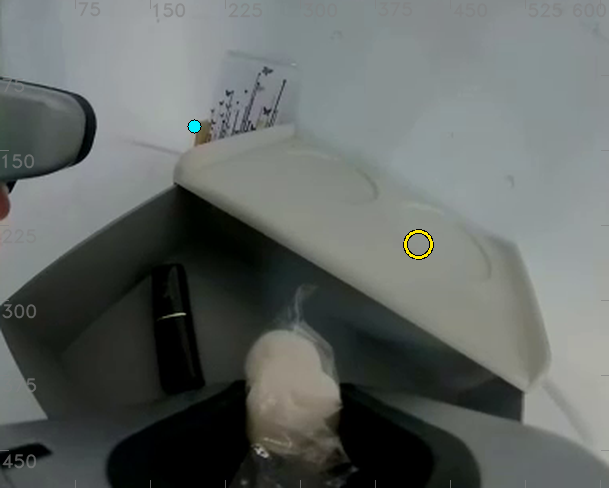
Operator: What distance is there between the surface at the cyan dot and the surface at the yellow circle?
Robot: 31.5 cm
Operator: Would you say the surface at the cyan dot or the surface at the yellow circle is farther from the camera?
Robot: The surface at the cyan dot
